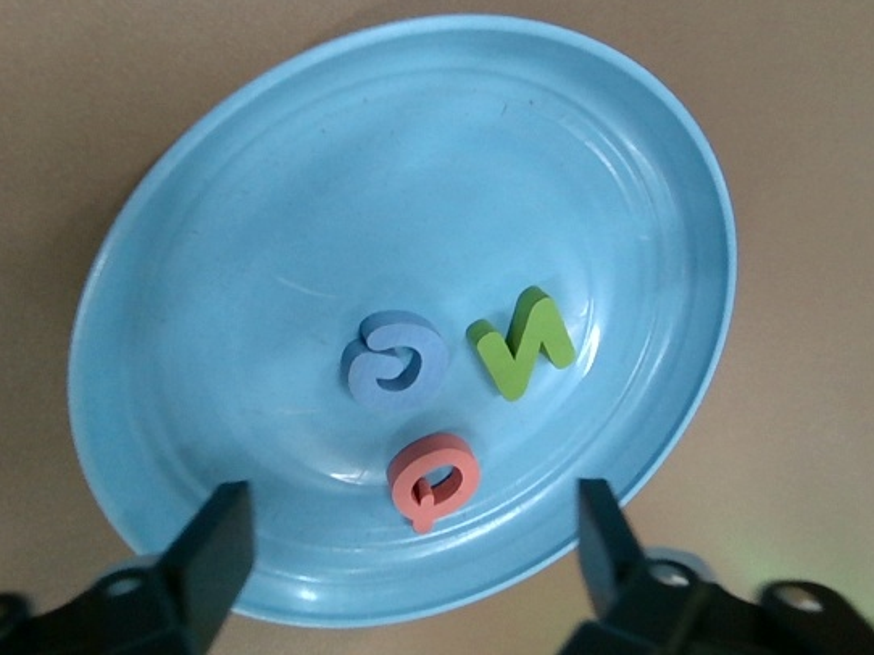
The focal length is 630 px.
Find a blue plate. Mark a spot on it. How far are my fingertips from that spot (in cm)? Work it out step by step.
Where the fingertips would meet: pixel (413, 497), depth ≈ 16.4 cm
Blue plate: pixel (260, 252), depth ≈ 16.7 cm
Ahead = object depth - fingertip depth = 16.7 - 16.4 = 0.3 cm
Right of the fingertips ≈ -4.1 cm
Down from the fingertips ≈ -6.5 cm
Distance = √(ahead² + right² + down²) = √(0.3² + (-4.1)² + (-6.5)²) = 7.7 cm
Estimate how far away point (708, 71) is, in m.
0.198
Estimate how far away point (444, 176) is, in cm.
17.7
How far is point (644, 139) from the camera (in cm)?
18.1
